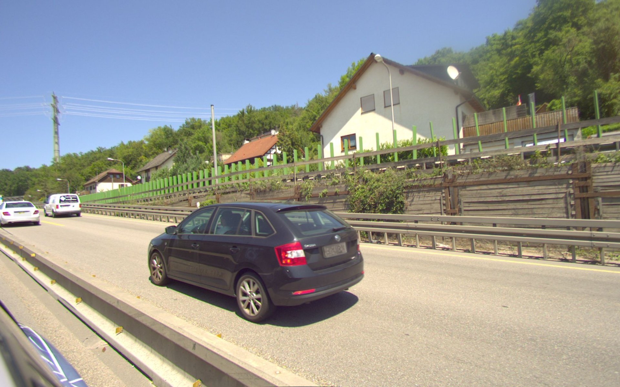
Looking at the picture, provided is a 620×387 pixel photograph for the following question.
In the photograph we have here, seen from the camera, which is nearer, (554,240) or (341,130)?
(554,240)

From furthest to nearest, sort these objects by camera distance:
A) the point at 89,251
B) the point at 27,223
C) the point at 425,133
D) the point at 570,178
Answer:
the point at 425,133, the point at 27,223, the point at 89,251, the point at 570,178

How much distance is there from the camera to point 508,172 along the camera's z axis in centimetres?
865

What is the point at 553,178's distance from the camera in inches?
315

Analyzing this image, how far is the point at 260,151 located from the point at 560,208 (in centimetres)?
4277

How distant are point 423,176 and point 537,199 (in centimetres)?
304

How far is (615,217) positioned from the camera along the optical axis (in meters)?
7.29

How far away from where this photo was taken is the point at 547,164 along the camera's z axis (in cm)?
816

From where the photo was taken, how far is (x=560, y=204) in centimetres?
794

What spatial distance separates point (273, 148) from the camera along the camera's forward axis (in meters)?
47.7

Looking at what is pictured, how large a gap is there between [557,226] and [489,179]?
191 centimetres

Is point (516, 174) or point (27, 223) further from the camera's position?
point (27, 223)

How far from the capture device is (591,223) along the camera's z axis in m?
6.75

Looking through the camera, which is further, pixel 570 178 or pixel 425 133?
pixel 425 133

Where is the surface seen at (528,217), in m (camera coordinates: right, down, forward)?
(5.79, 0.64, 8.35)

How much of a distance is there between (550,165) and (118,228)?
18.5m

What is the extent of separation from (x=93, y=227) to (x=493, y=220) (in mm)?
18978

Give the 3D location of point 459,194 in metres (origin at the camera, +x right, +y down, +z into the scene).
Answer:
(4.56, 0.06, 9.50)

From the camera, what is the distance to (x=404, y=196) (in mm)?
10482

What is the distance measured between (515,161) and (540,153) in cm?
63

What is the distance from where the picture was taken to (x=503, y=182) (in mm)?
8729

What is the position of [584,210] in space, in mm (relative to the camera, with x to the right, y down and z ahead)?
(6662, 426, 7670)

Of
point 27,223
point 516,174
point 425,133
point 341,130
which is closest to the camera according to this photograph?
point 516,174
